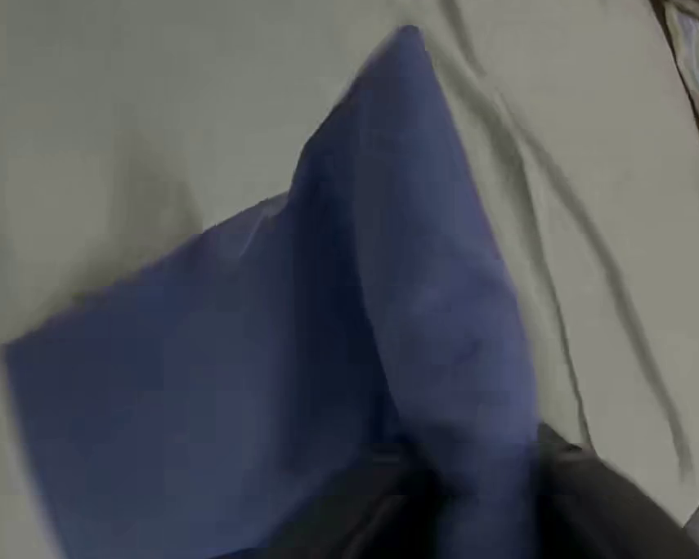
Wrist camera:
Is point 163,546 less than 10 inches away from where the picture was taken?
Yes
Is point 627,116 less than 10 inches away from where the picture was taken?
No
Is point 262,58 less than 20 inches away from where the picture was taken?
Yes
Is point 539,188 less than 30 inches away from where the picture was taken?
Yes
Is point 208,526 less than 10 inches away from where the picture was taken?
Yes
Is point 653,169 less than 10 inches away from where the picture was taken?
No
